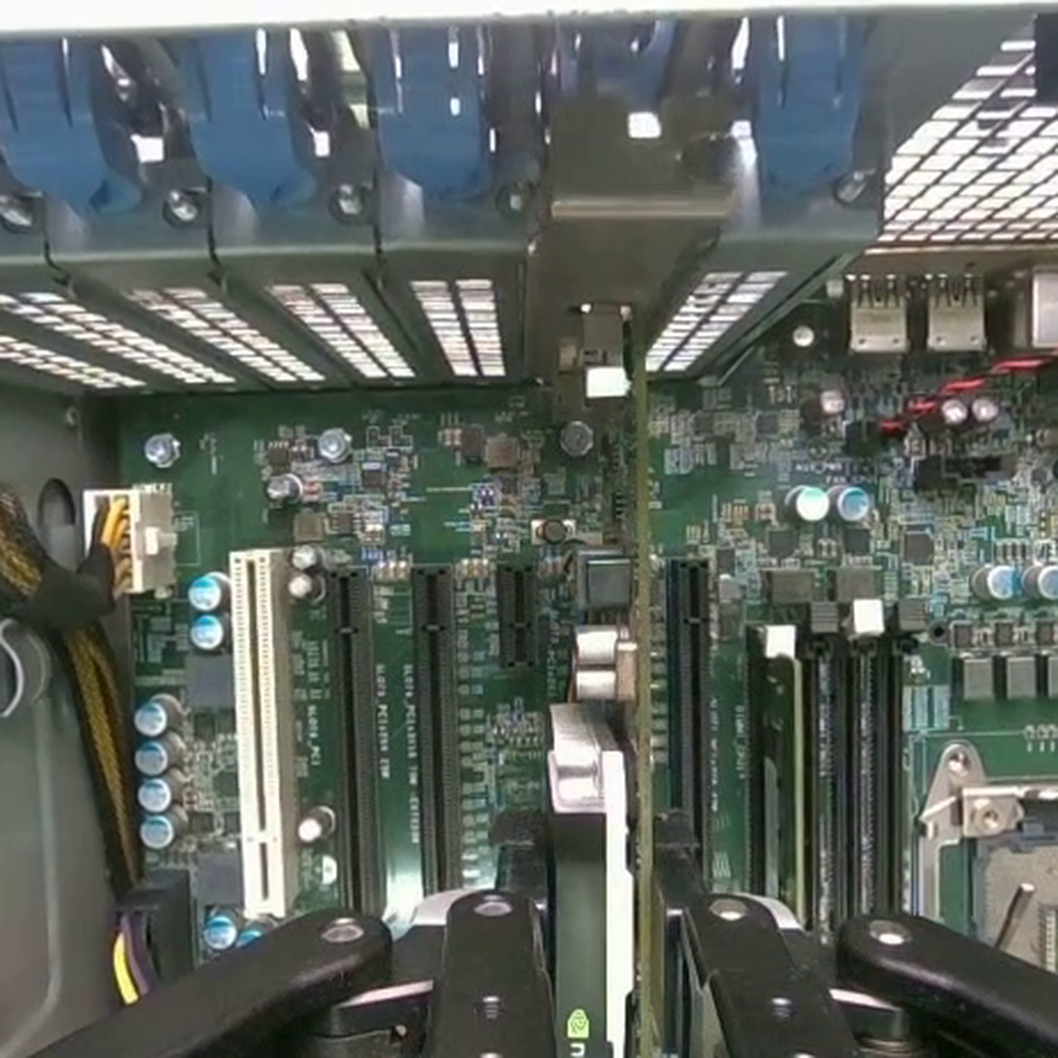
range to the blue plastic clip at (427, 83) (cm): 9.5
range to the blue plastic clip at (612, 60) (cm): 10.0
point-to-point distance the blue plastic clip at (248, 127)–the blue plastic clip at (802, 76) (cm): 5.9
